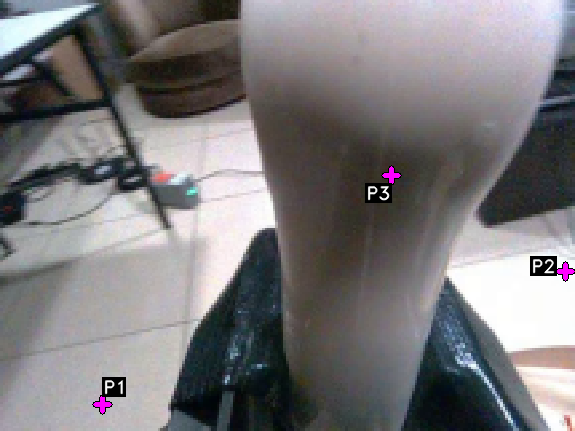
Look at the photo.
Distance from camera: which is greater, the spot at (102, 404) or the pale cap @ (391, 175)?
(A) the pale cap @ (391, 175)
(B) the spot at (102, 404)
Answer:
(B) the spot at (102, 404)
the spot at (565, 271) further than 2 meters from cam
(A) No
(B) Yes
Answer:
(A) No
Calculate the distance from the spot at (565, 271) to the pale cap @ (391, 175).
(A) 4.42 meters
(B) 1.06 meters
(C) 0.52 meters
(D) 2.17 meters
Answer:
(B) 1.06 meters
